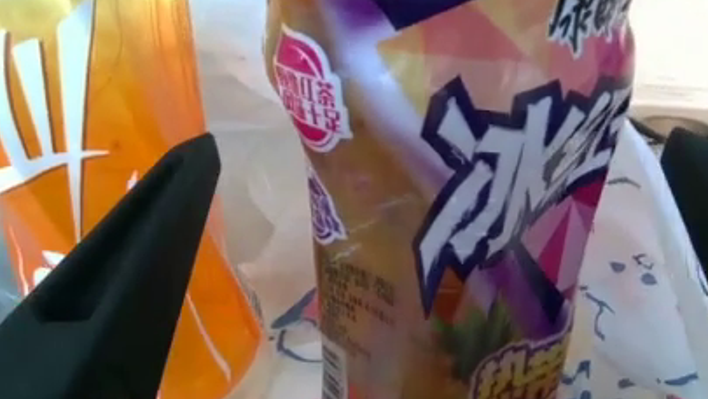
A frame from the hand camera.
**Where along the depth axis is the purple-capped bottle at pixel (457,174), counting from the camera? Round it.**
~3 in.

**Looking at this photo, what's the depth of pixel (413,343)? Round it.**
~4 in.

**I'm wondering how far pixel (114,280) is from pixel (72,182). Round it.**
~2 in.

